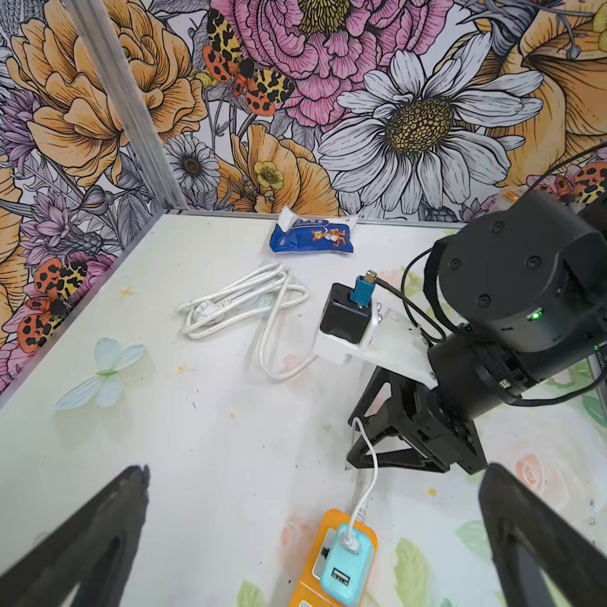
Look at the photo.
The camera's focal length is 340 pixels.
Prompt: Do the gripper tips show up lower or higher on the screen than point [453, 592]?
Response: In the photo, the gripper tips appear higher than point [453, 592].

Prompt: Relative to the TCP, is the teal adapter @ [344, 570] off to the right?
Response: Yes.

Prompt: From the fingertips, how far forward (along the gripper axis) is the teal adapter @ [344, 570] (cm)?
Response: Projected onto the approach axis, the distance from the fingertips to the teal adapter @ [344, 570] comes to 6.5 cm.

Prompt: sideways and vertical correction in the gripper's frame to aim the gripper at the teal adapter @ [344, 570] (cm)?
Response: To center the teal adapter @ [344, 570] on the tool axis, the gripper moves 1.9 cm to the right and 17.6 cm down.

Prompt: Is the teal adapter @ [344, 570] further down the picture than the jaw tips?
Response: Yes.

